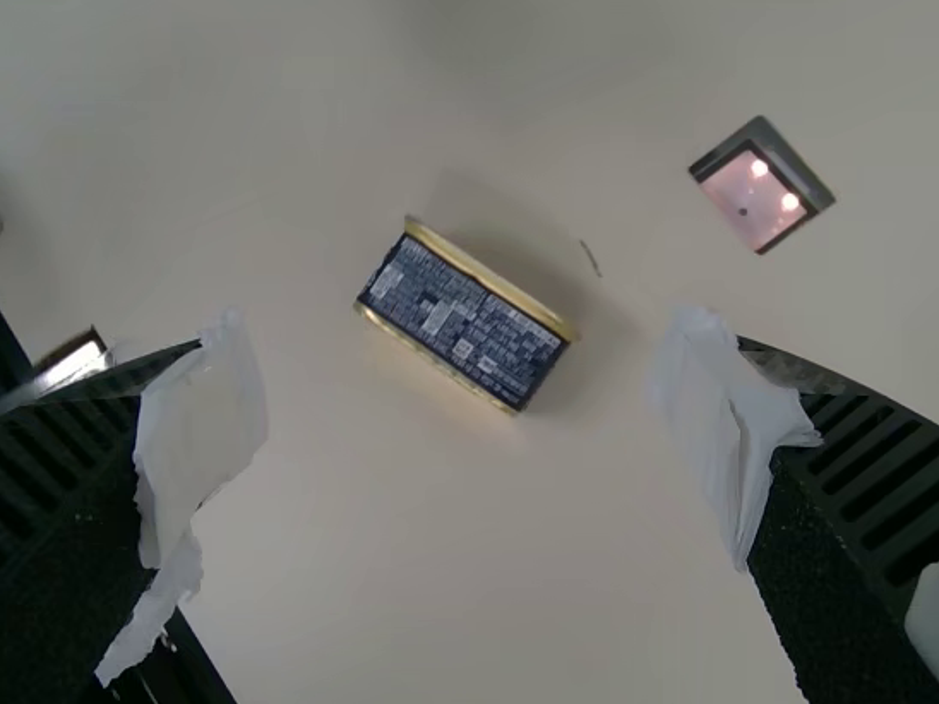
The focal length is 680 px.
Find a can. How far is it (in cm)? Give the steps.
Position in the image: (465, 321)
Edge pixels: (380, 262), (549, 374)
Size in the image = sqrt((549 - 380)^2 + (374 - 262)^2) = 203 px
Physical size: about 9.3 cm
Depth = focal length * physical size / size in the image = 680 * 9.3 / 203 = 31.2 cm
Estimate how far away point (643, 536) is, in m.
0.34
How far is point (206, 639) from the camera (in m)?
0.35
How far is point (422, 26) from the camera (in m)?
0.38
